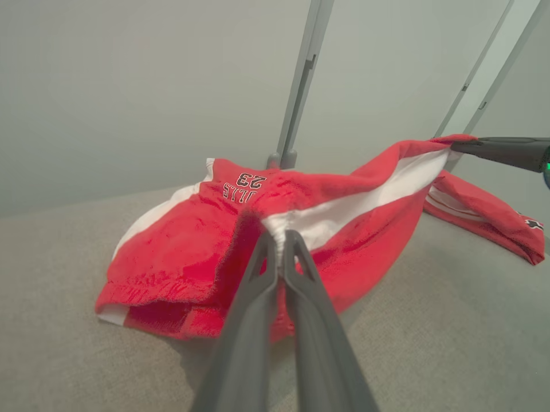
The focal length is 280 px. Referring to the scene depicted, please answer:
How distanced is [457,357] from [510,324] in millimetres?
115

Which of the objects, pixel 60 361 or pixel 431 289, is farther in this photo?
pixel 431 289

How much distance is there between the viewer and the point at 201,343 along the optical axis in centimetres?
18.7

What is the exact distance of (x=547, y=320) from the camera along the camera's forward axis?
1.030 ft

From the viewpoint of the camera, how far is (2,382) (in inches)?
5.64

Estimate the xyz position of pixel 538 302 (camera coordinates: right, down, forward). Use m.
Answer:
(0.344, 0.126, 0.338)

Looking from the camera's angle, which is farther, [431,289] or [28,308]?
[431,289]

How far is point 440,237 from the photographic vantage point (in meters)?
0.389

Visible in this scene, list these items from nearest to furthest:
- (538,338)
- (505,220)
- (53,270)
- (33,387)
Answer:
(33,387) → (53,270) → (538,338) → (505,220)

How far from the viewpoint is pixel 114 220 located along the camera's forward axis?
0.857 ft

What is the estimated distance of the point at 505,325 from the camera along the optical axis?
288mm

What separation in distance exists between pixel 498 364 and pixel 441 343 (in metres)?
0.065

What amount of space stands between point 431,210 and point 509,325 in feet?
0.626

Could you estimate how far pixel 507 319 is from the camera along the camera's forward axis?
298mm

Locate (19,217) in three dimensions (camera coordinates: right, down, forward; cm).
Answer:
(-21.7, 0.9, 23.9)

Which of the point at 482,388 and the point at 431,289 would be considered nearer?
the point at 482,388

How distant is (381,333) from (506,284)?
247 mm

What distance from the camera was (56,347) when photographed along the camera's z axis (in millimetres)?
164

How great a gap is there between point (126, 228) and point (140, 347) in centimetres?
11.6

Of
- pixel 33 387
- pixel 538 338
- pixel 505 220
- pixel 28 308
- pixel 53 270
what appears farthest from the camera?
pixel 505 220

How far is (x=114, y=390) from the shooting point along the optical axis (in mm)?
154

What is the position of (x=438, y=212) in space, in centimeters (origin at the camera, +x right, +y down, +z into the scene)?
(25.7, 1.0, 43.1)

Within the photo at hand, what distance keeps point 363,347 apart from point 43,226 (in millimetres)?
281
